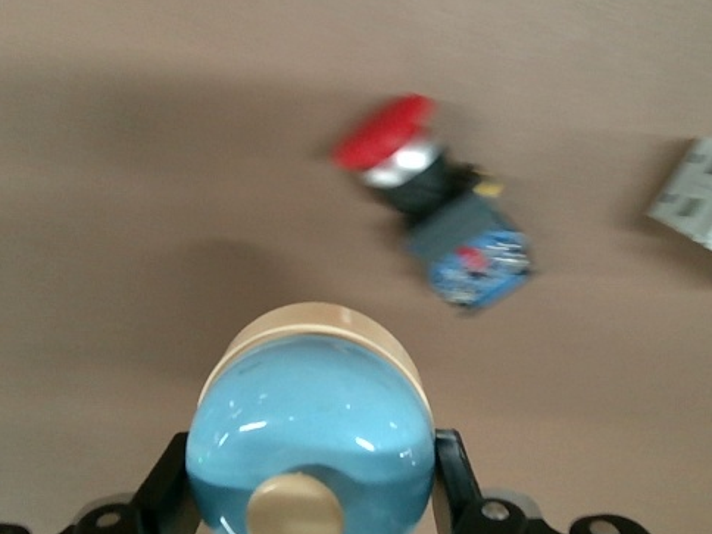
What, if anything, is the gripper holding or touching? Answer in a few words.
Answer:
A light-blue bell with a beige rim
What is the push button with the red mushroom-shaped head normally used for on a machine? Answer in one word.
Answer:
Stopping
At what distance from the camera does the surface at (x=431, y=333) appear (millimeters)?
Answer:
about 247 mm
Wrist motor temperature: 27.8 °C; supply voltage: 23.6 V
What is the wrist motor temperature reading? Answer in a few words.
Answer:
27.8 °C
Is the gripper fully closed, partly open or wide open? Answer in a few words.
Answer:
Partly open
Compute the depth of the blue bell at (x=311, y=440) in camera coordinates. (in millimeters)
Answer:
about 119 mm
